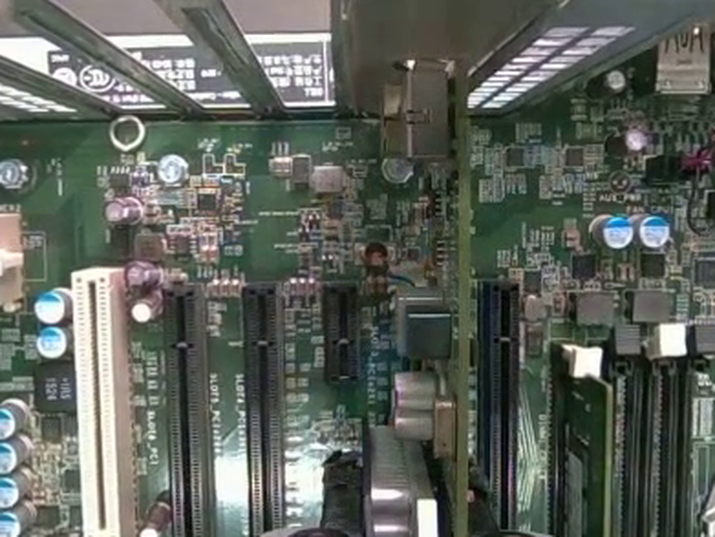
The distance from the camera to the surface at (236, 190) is 7.4 in.
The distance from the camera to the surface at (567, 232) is 7.5 in.
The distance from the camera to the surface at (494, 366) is 7.3 in.
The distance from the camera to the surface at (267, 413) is 7.5 in.
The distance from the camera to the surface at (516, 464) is 7.5 in.
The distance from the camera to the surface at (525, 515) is 7.7 in.
